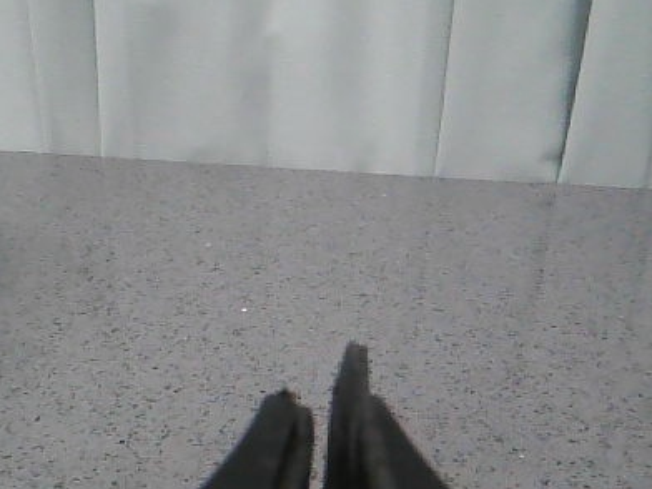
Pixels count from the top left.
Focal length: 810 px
From where the camera stands, is the surface at (388, 396) or the surface at (639, 266) closer? -> Should be the surface at (388, 396).
From where this photo was taken, how far away is the surface at (165, 350)? -> 0.481 m.
Please report the distance between the lens and the surface at (561, 483). -> Around 0.386 m.
